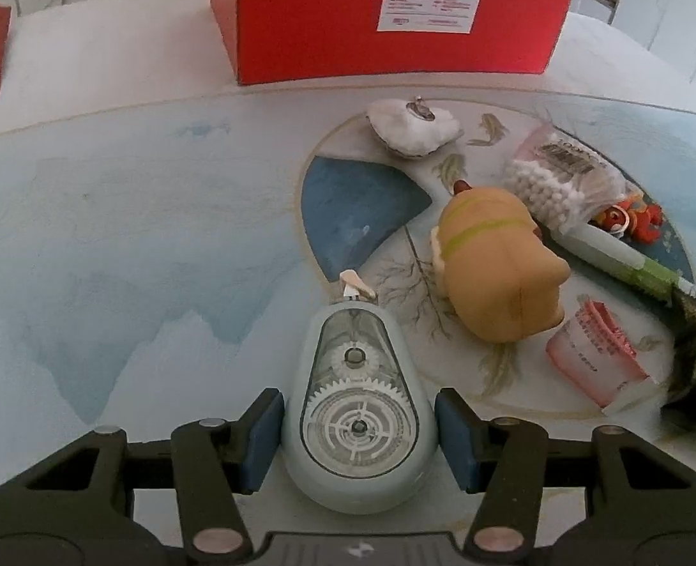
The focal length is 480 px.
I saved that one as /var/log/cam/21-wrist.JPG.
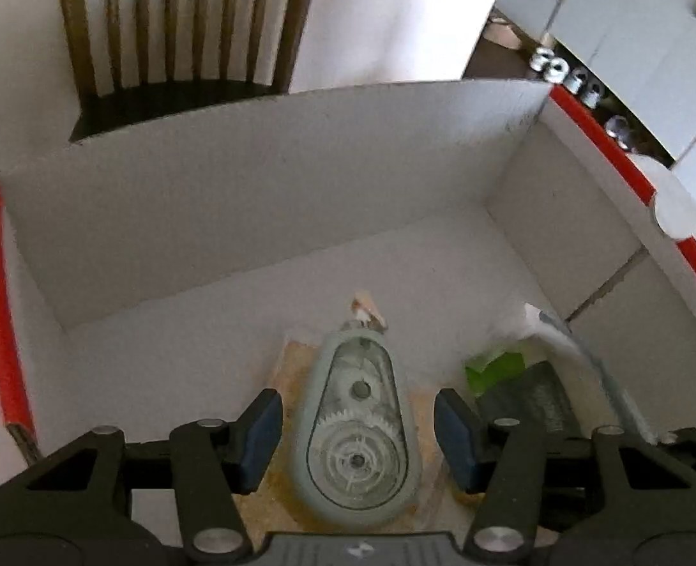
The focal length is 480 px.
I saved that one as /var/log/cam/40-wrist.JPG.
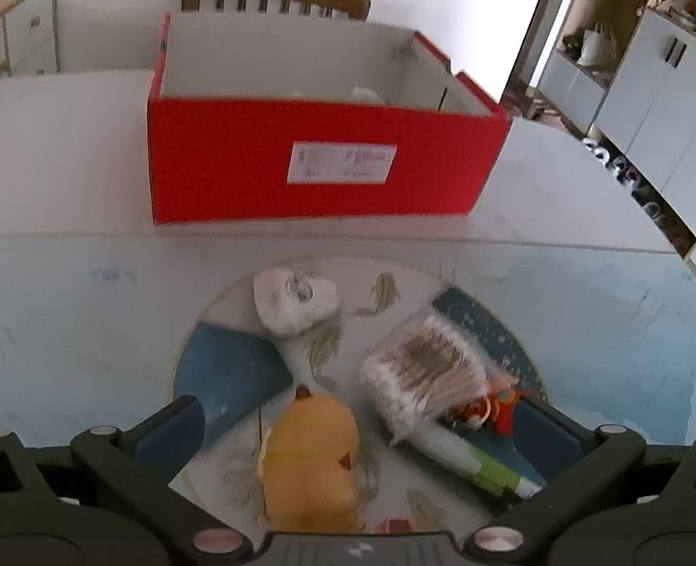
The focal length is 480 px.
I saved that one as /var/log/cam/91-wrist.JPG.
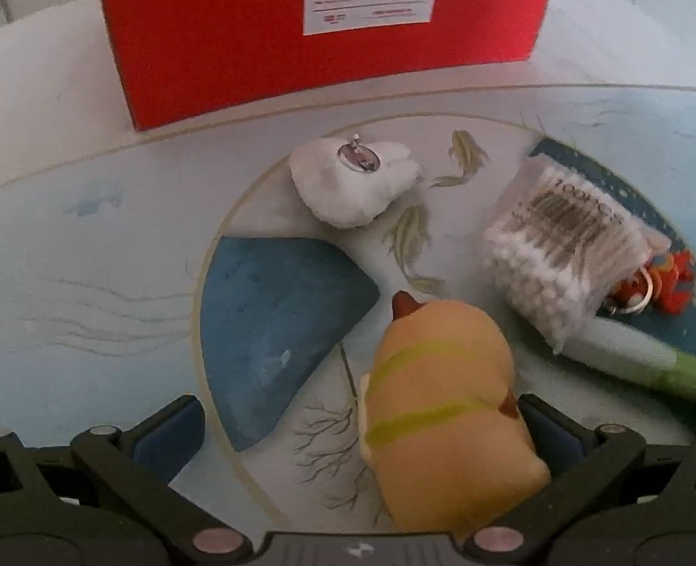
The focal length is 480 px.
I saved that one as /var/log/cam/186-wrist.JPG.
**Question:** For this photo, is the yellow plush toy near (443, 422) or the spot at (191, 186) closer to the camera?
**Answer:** The yellow plush toy near (443, 422).

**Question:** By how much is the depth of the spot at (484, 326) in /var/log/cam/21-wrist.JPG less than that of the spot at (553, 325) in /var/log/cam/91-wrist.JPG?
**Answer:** 18.0 centimeters.

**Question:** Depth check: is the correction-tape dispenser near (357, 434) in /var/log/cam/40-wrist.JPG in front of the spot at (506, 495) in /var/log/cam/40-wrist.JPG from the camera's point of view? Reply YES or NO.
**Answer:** NO.

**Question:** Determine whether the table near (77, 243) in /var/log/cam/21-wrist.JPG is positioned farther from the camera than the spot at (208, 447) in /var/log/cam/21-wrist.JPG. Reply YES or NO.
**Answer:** YES.

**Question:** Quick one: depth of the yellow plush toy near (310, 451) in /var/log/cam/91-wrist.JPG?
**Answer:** 20.2 centimeters.

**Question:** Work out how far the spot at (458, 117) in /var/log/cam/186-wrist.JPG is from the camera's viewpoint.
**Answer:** 25.8 centimeters.

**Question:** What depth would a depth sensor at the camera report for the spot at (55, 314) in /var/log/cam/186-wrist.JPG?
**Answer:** 17.3 centimeters.

